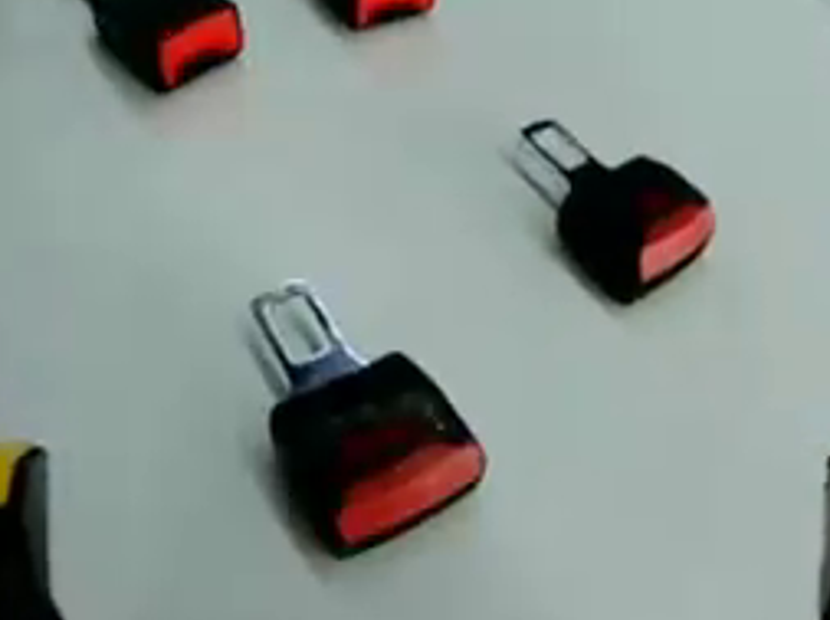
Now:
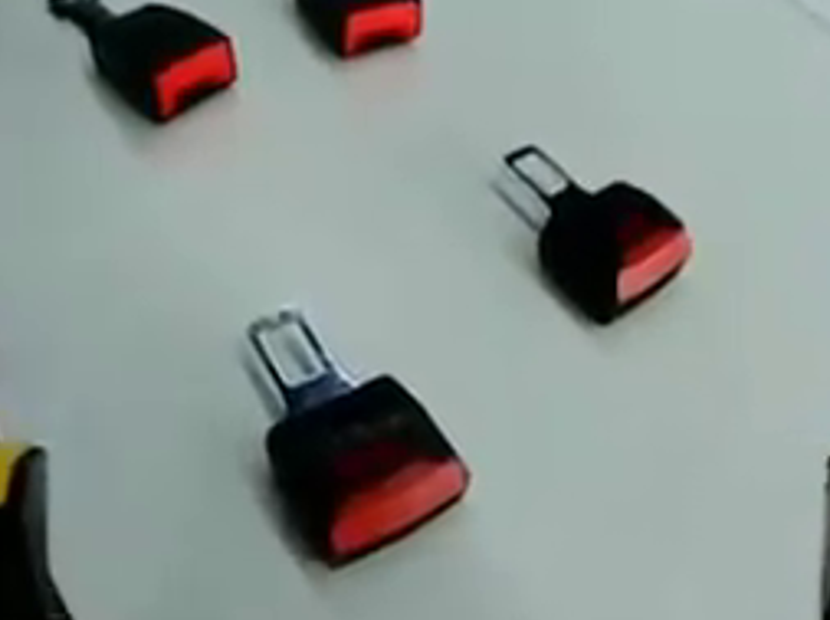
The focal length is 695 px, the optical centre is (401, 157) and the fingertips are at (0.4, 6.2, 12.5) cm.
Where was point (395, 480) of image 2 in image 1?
[406, 465]
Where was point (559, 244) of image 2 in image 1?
[578, 220]
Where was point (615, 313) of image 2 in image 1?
[636, 293]
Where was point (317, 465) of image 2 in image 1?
[323, 449]
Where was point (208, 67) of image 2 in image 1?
[213, 35]
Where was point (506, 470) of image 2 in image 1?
[522, 451]
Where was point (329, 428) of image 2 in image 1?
[336, 409]
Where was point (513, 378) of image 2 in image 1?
[530, 359]
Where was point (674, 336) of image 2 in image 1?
[695, 317]
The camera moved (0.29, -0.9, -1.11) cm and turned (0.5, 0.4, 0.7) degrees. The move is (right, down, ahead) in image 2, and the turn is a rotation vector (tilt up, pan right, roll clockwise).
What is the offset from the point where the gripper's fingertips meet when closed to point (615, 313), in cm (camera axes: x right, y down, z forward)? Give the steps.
Match in image 1: (636, 293)
Lens distortion: small
Without the rotation = (636, 293) rotated by (-0.5, -0.4, -0.7) degrees = (633, 296)
Disparity in x = 633 - 615 = 18 px
Pixels from centre = 633 - 401 = 232 px
Depth = (focal length × move right - pixels from centre × move ahead) / disparity = (695 × 0.29 - 232 × (-1.11)) / 18 = (201.55 - (-257.52)) / 18 = 459.07 / 18 = 25.5 cm
Right of the camera ≈ 8.3 cm
Down from the camera ≈ 6.0 cm
From the fingertips = (right, down, depth) - fingertips = (8.3, 6.0, 25.5) - (0.4, 6.2, 12.5) = (7.9, -0.2, 13.0) cm
Would closing now pinch that exact spot? no
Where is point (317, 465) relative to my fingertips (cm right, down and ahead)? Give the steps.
Match in image 1: (323, 449)
Lens distortion: too large to triangulate
Depth by eye ≈ 18.5 cm
Right of the camera ≈ -2.4 cm
Down from the camera ≈ 8.9 cm
From the fingertips = (right, down, depth) - fingertips = (-2.4, 8.9, 18.5) - (0.4, 6.2, 12.5) = (-2.8, 2.7, 6.0) cm
Would closing now pinch that exact spot? no
